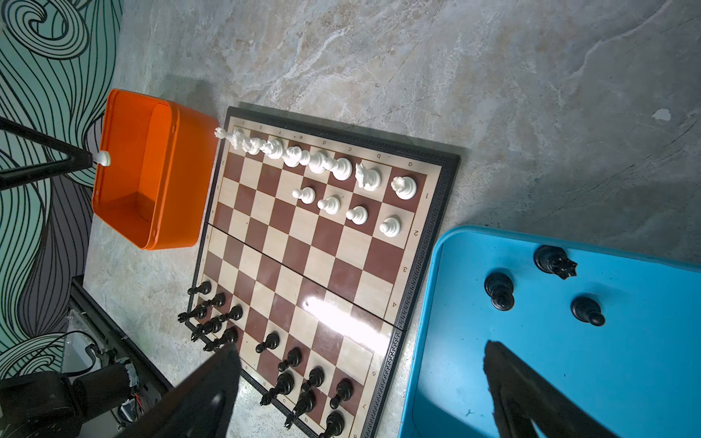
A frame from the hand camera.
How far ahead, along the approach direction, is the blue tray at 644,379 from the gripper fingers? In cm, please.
Roughly 3.2 centimeters.
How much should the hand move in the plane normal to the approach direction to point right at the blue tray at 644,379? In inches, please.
It's 7.2 inches right and 2.8 inches down.
